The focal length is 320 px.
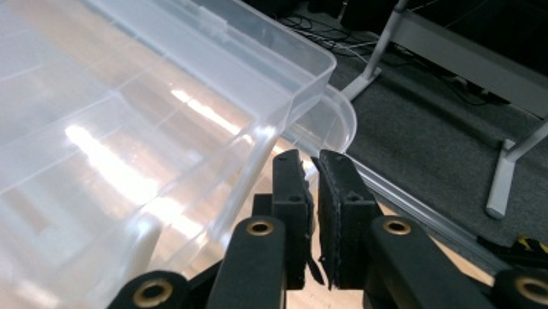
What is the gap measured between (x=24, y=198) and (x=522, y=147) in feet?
5.42

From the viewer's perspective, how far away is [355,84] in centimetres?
155.6

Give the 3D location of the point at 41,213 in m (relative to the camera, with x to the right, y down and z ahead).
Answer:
(-0.201, 0.051, 0.280)

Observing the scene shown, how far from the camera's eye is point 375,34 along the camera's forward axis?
6.268 feet

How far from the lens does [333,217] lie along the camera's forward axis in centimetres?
8.3

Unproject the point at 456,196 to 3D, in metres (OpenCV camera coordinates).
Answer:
(0.739, 0.172, 1.261)

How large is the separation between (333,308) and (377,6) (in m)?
1.87

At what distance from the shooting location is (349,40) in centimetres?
185.4

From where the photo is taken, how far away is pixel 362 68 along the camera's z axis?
170.7 centimetres

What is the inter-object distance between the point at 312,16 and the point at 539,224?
1.57 metres

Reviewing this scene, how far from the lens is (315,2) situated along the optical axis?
198.5 centimetres

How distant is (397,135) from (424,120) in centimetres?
20.8

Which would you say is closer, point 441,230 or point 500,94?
point 441,230

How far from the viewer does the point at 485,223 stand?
1.20m

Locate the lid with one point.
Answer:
(120, 125)

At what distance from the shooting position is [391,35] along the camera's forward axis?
1423 mm

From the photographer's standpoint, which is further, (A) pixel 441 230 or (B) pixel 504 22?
(B) pixel 504 22

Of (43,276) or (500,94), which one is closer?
(43,276)
